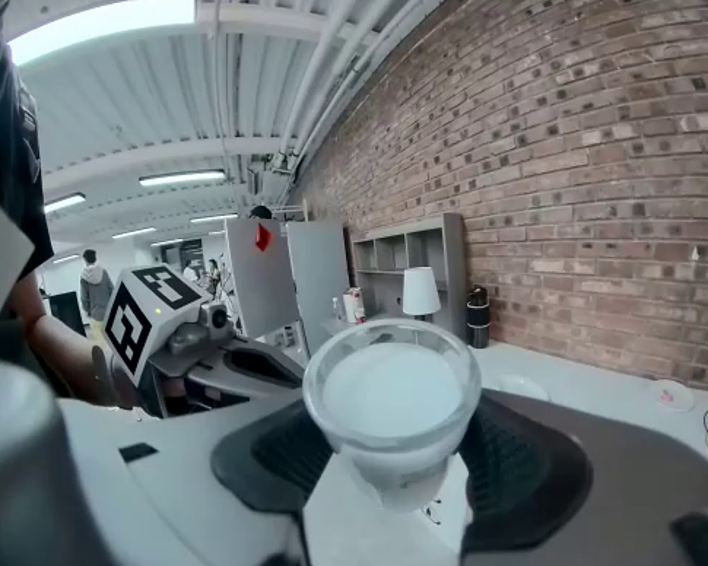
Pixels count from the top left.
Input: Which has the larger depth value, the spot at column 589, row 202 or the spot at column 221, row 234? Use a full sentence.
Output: Checking the spot at column 589, row 202 against the spot at column 221, row 234, the farther from the camera turns out to be the spot at column 221, row 234.
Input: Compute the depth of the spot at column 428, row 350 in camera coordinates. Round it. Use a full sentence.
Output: The image puts the spot at column 428, row 350 at a depth of 8 centimeters.
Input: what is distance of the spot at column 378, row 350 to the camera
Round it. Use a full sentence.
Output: The image puts the spot at column 378, row 350 at a depth of 9 centimeters.
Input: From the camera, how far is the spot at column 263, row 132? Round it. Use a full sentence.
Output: The distance between the lens and the spot at column 263, row 132 is 257 centimeters.
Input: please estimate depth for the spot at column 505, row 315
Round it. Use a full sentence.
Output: Looking through the camera, the spot at column 505, row 315 is about 78 centimeters away.
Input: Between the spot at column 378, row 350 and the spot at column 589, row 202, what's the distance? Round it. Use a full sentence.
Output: The distance of the spot at column 378, row 350 from the spot at column 589, row 202 is about 82 centimeters.
